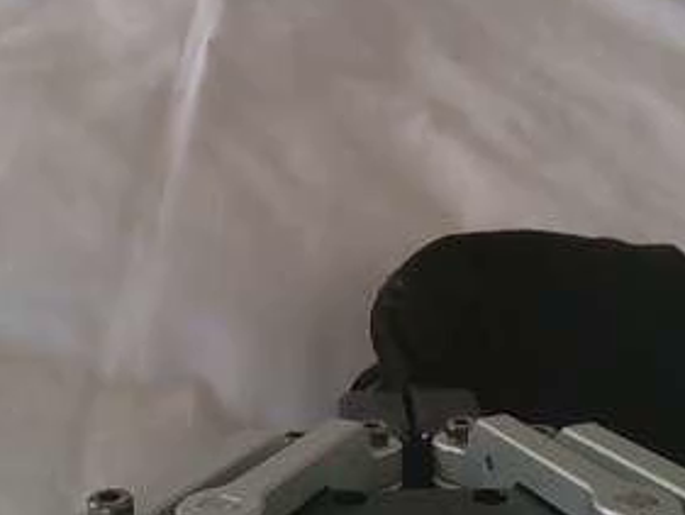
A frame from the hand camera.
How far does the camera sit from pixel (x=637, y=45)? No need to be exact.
about 20 inches
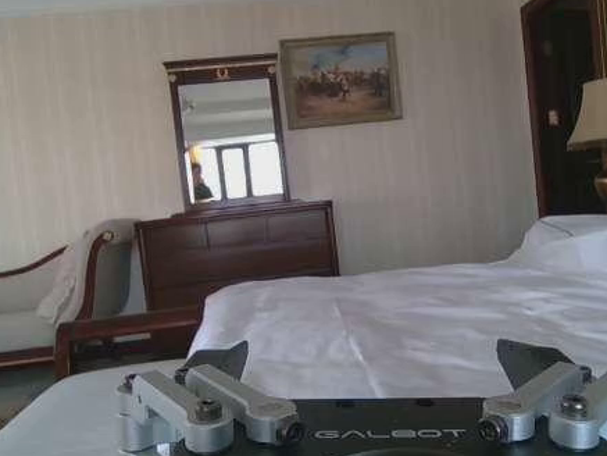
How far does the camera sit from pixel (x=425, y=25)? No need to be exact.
about 150 inches
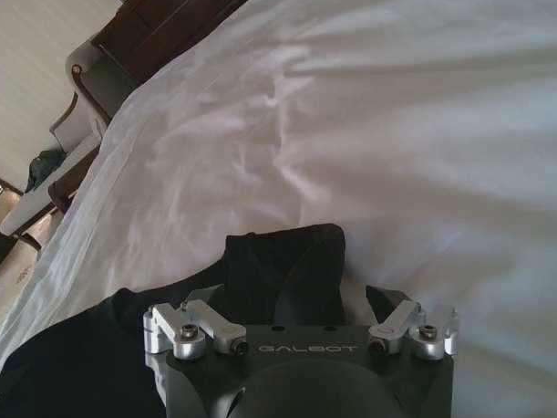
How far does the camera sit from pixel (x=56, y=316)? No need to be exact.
about 19 inches
